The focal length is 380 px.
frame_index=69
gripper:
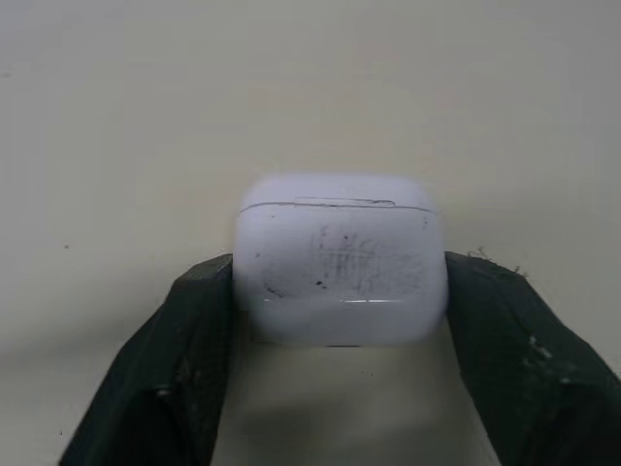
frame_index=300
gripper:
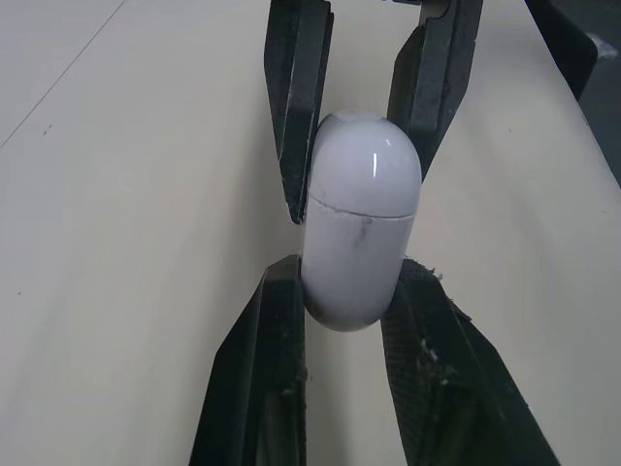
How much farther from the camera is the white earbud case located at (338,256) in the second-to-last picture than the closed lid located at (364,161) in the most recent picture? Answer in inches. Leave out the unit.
0.8
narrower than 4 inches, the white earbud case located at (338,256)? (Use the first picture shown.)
yes
